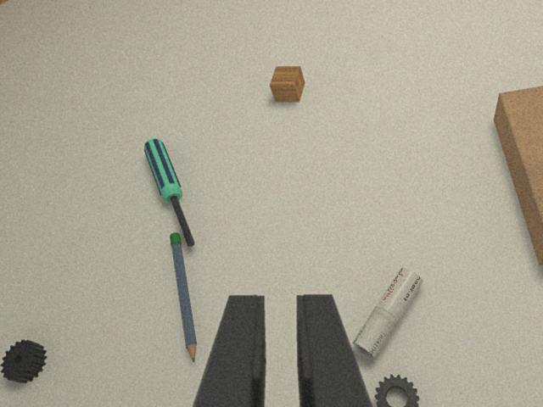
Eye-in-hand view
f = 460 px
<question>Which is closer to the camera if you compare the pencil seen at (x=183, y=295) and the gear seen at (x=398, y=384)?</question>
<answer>the gear</answer>
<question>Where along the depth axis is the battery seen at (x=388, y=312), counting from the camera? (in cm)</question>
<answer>approx. 31.3 cm</answer>
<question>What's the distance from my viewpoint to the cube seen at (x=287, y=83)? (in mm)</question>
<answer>approx. 440 mm</answer>
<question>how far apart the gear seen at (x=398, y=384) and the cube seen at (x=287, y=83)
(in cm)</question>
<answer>approx. 28.3 cm</answer>
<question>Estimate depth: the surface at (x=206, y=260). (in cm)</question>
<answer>approx. 39.4 cm</answer>
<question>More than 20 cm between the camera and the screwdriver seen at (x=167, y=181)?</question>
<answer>yes</answer>
